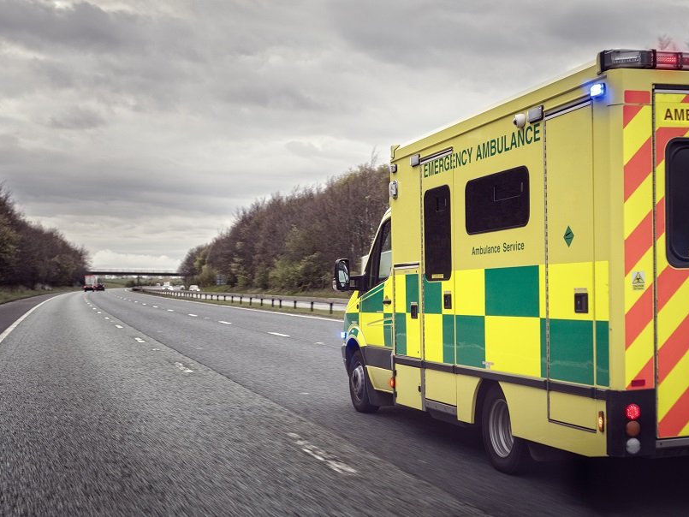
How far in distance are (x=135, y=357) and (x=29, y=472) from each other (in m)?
9.98

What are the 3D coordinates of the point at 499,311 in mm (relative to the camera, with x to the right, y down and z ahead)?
(1186, 409, 6057)

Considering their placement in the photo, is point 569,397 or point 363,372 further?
point 363,372

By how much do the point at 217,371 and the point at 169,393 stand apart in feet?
8.73

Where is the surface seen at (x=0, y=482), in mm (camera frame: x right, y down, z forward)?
(-2555, 1664, 6032)

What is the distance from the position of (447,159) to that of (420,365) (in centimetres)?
193

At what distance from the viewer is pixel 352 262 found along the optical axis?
58.4 meters

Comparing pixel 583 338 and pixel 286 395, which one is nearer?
pixel 583 338

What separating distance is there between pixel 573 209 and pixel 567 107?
688 millimetres

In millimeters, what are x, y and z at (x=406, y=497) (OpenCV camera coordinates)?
(426, 1626, 5410)

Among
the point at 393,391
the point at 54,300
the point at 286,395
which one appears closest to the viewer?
the point at 393,391

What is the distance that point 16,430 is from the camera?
321 inches

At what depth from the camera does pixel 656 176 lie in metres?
4.91

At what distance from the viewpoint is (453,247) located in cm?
684

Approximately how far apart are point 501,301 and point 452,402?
4.04ft

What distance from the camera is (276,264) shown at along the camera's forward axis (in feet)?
236

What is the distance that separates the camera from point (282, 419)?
8.69 m

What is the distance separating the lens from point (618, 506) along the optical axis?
5073mm

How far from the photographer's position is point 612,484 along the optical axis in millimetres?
5661

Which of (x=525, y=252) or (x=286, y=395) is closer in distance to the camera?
(x=525, y=252)

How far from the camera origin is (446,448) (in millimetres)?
7154

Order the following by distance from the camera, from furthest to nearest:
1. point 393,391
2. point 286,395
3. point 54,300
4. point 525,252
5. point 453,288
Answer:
1. point 54,300
2. point 286,395
3. point 393,391
4. point 453,288
5. point 525,252

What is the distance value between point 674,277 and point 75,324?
87.0 ft
